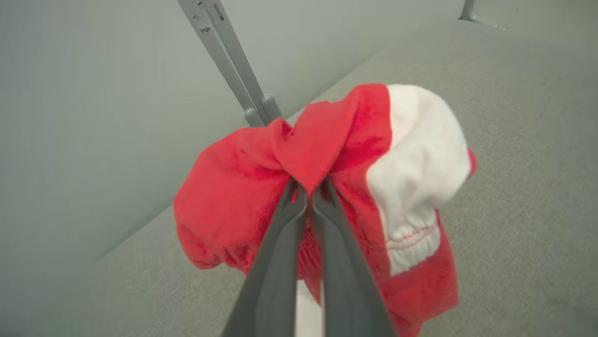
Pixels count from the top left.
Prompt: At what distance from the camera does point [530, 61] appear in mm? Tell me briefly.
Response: Depth: 371 mm.

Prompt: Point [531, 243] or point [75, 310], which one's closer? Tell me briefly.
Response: That would be point [531, 243].

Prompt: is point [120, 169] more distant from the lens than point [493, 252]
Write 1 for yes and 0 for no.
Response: 1

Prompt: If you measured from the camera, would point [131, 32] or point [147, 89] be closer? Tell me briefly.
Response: It's point [131, 32].

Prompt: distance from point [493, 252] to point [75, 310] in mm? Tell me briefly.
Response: Close to 560 mm.

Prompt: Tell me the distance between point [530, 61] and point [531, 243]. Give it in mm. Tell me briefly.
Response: It's about 328 mm.

